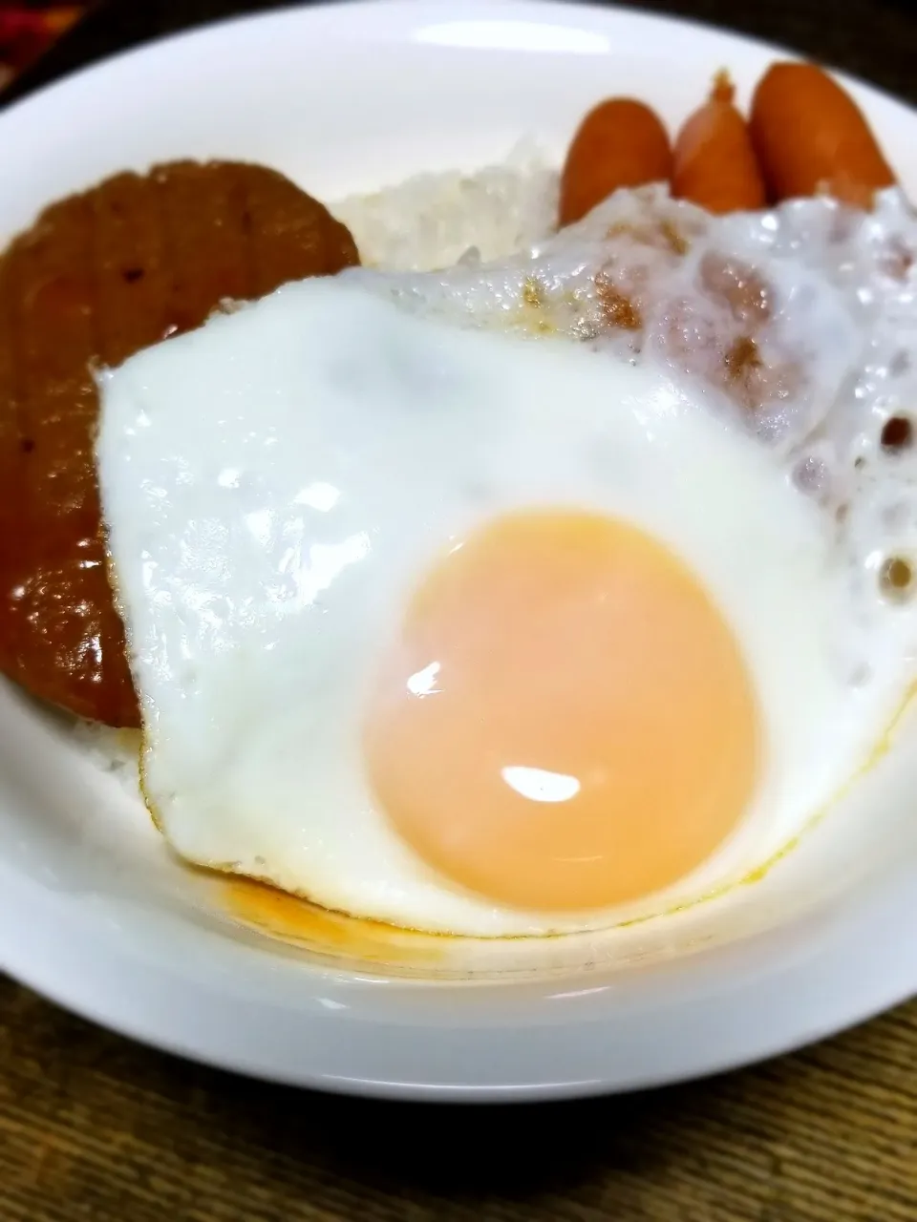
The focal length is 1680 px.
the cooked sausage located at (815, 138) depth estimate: 23.8 cm
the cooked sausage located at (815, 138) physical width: 1.7 cm
